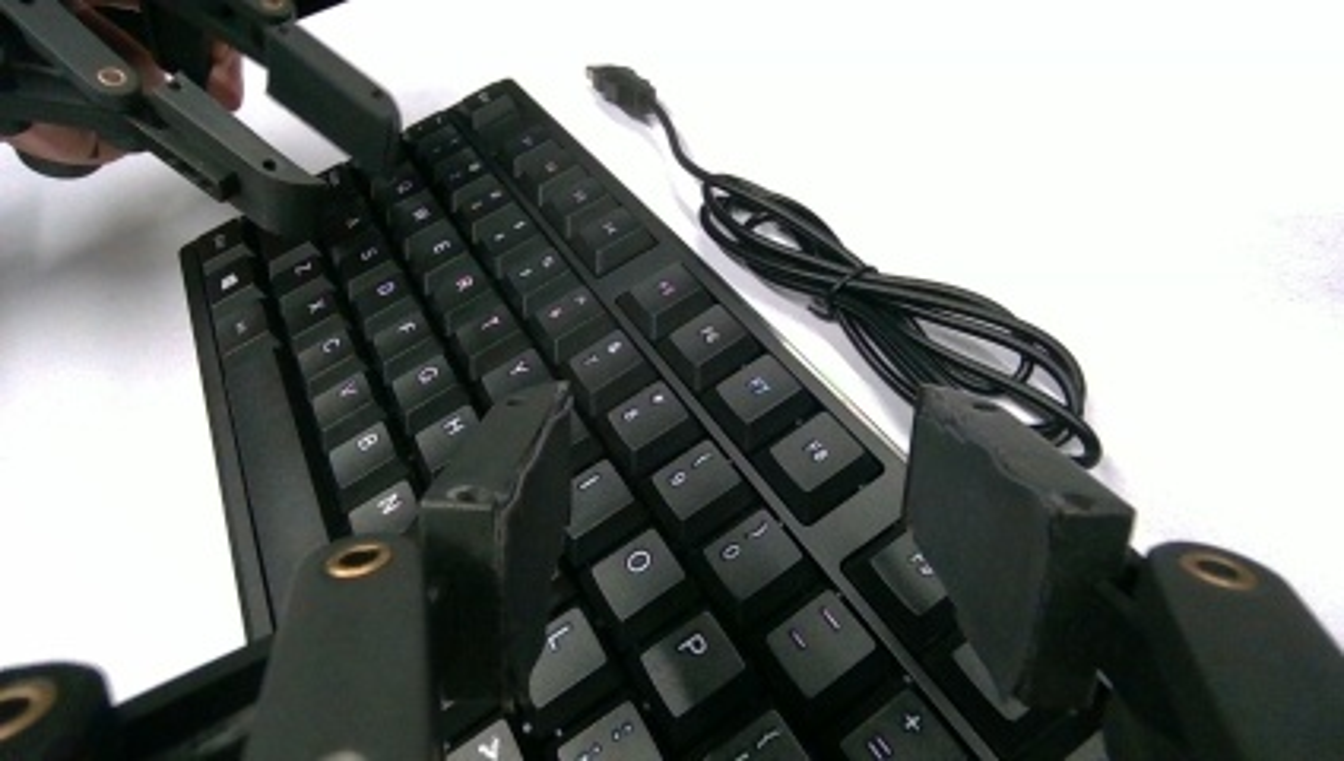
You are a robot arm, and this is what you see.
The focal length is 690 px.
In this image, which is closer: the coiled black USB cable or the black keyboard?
the black keyboard

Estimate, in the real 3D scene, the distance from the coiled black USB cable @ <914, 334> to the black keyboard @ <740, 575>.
7.7 centimetres

